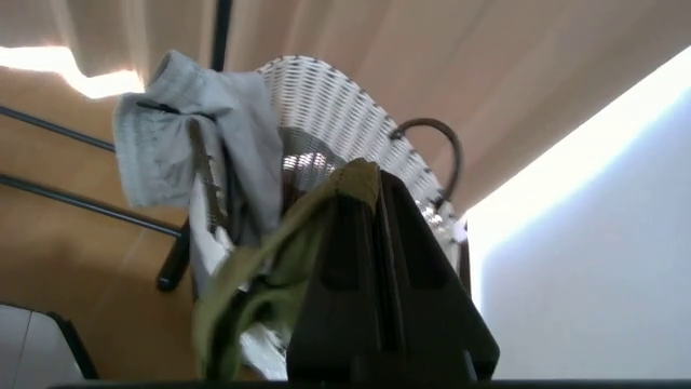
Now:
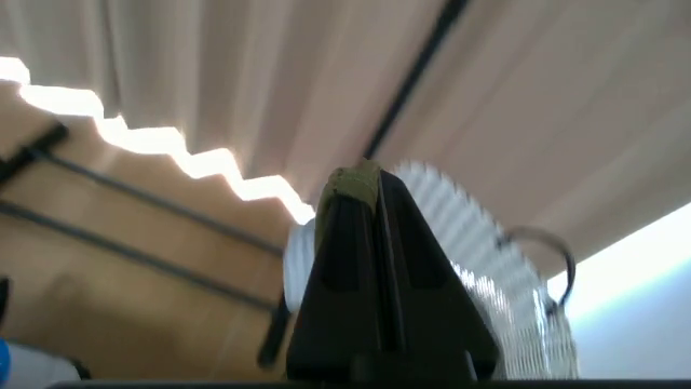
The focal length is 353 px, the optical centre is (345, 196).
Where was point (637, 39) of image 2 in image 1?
out of view
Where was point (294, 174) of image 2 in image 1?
hidden
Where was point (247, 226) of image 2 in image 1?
hidden
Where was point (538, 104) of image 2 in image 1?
out of view
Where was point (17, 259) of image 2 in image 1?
out of view
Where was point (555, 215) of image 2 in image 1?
[491, 133]
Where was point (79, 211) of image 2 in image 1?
out of view
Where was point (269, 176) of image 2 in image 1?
hidden
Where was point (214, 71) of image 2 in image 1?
out of view
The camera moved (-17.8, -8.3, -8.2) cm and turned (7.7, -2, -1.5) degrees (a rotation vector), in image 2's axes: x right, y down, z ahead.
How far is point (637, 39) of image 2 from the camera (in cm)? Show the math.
Match in image 1: out of view, so can't triangulate
Estimated depth ~ 63.3 cm
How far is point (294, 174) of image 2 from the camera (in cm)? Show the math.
Match in image 1: hidden, so can't triangulate
Estimated depth ~ 101.6 cm
